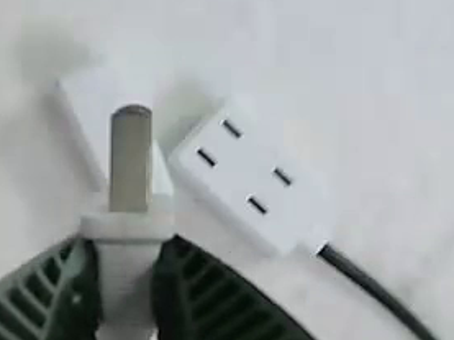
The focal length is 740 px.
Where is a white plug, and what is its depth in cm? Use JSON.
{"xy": [263, 194], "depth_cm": 23.5}
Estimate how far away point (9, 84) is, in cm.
24.1
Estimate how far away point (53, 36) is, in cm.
24.4
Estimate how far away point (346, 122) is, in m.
0.245
